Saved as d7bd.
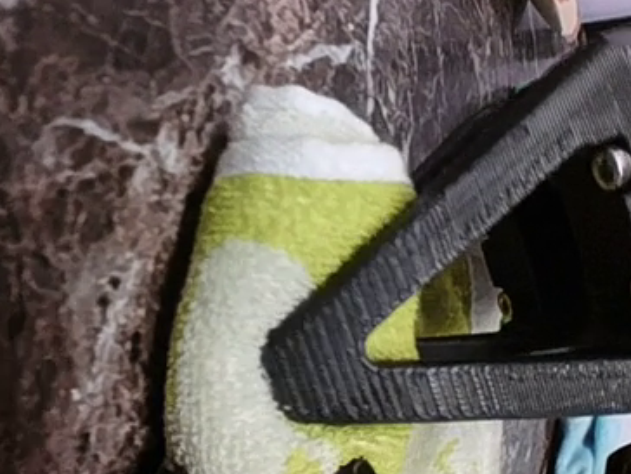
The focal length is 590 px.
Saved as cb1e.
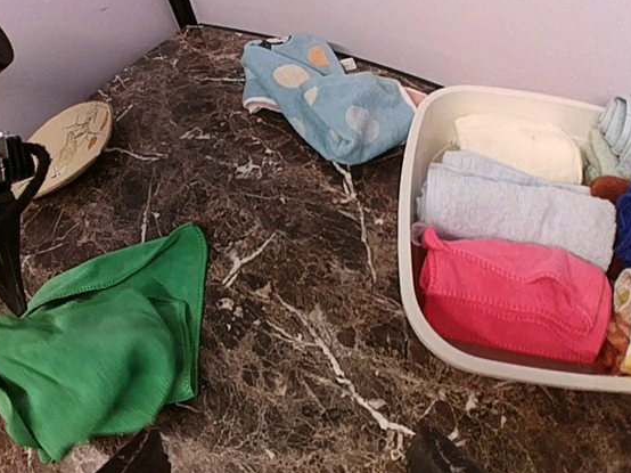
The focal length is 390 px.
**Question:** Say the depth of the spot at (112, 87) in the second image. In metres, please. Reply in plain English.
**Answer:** Looks like 0.585 m.

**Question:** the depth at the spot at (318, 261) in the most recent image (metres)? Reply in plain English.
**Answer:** Roughly 0.352 m.

